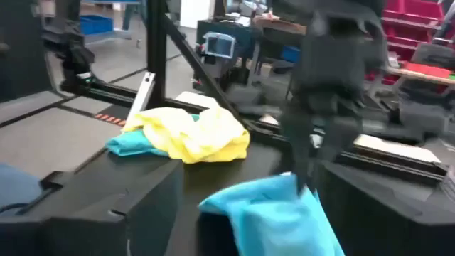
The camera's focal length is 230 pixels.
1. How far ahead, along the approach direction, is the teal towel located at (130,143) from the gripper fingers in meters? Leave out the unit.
0.288
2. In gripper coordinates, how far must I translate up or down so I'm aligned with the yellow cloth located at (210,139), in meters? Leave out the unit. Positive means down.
0.102
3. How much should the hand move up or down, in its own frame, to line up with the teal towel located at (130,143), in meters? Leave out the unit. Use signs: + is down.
0.116
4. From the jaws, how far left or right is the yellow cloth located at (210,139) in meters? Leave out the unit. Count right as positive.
-0.042
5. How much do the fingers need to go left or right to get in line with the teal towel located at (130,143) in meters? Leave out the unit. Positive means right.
-0.190
